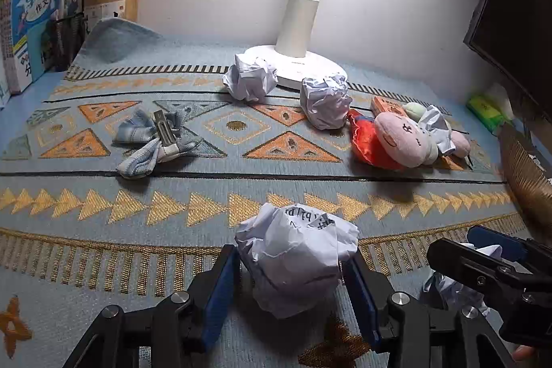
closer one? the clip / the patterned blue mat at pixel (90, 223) The patterned blue mat is nearer the lens.
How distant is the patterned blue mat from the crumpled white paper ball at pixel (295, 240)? ~12.9 cm
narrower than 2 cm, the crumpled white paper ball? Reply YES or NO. NO
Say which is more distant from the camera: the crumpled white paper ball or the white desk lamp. That's the white desk lamp.
